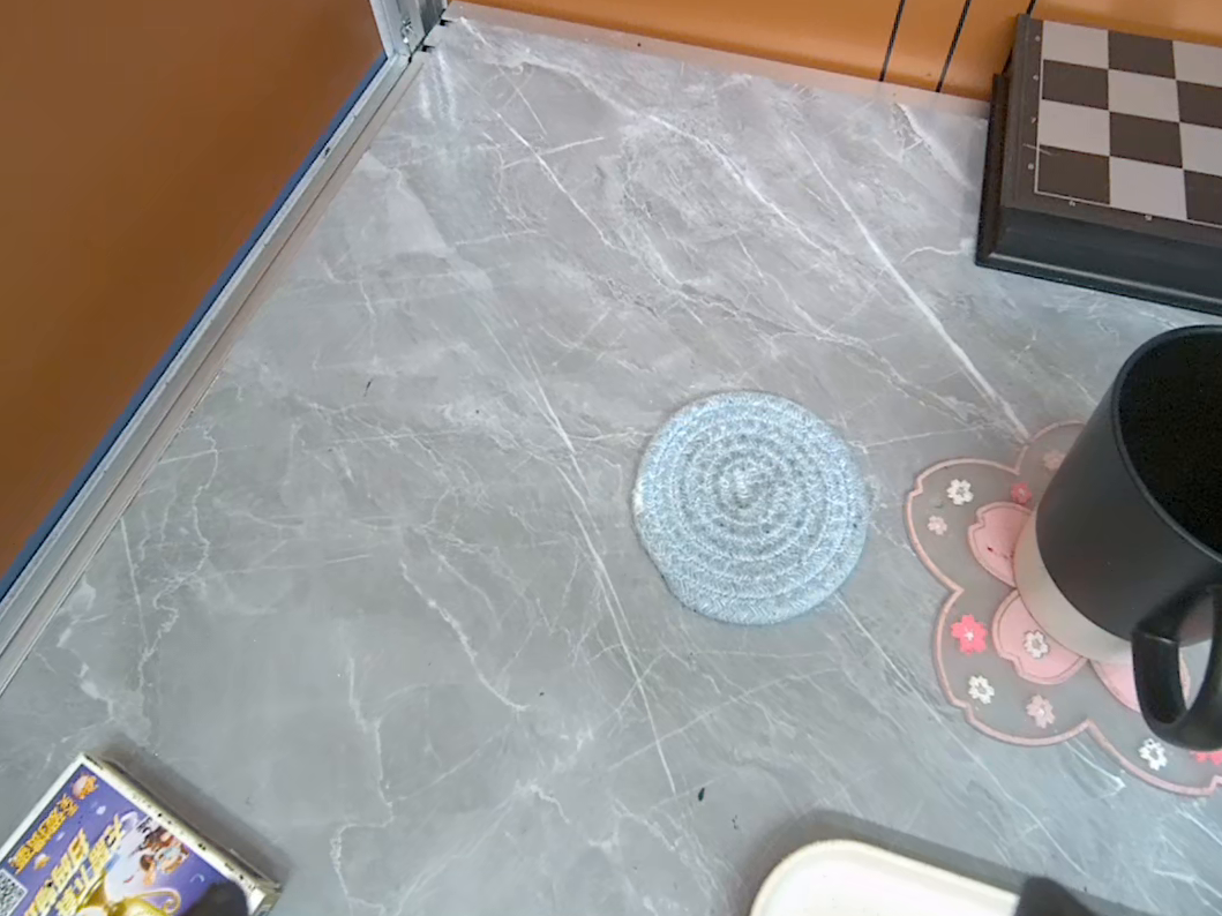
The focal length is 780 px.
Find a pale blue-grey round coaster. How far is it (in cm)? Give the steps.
Position in the image: (748, 500)
Edge pixels: (690, 405), (813, 606)
Apparent span = √((813 − 690)² + (606 − 405)²) = 236 px
Physical span ≈ 10.5 cm
Distance = focal length × physical span / apparent span = 780 × 10.5 / 236 = 34.7 cm
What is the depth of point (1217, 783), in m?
0.291
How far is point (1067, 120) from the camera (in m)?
0.416
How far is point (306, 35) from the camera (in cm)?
50.1
